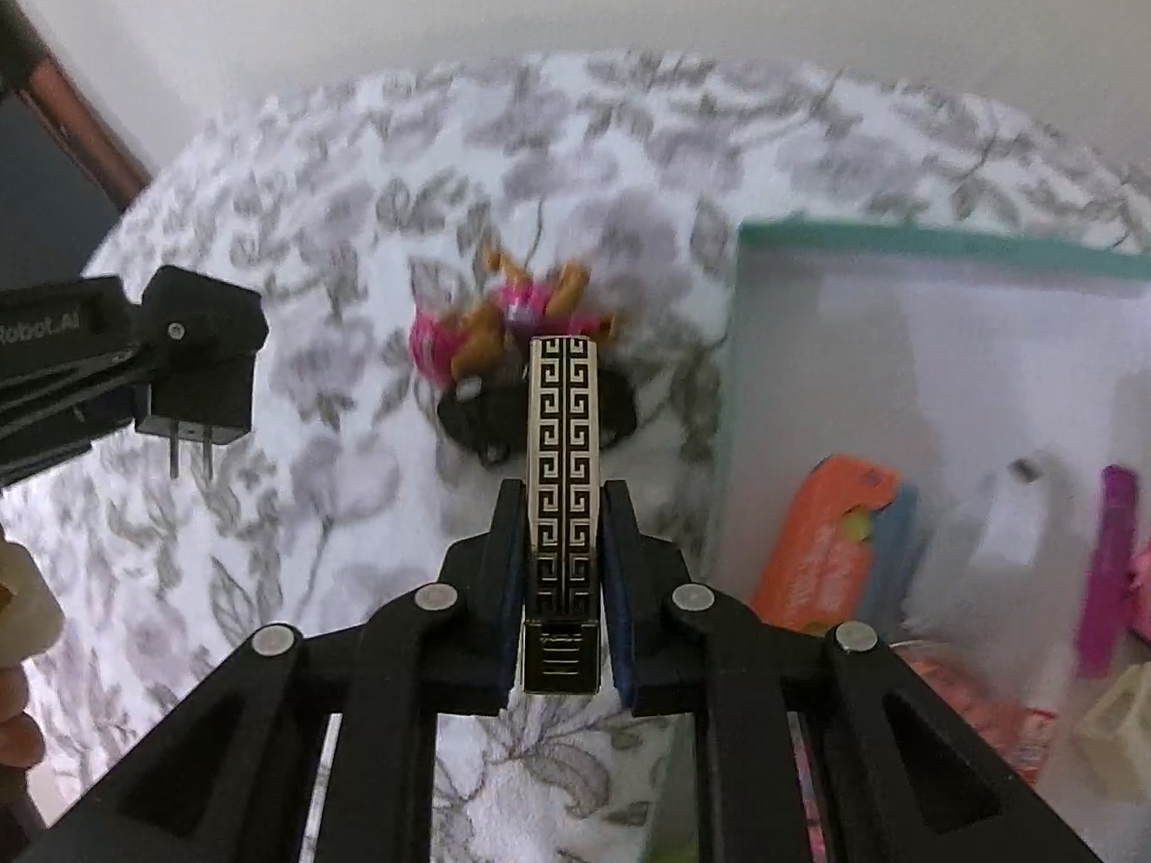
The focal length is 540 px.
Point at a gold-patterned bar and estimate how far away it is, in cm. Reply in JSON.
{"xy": [563, 403], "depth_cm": 11.3}
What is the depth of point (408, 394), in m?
0.237
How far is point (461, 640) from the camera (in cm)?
6.9
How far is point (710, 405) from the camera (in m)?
0.194
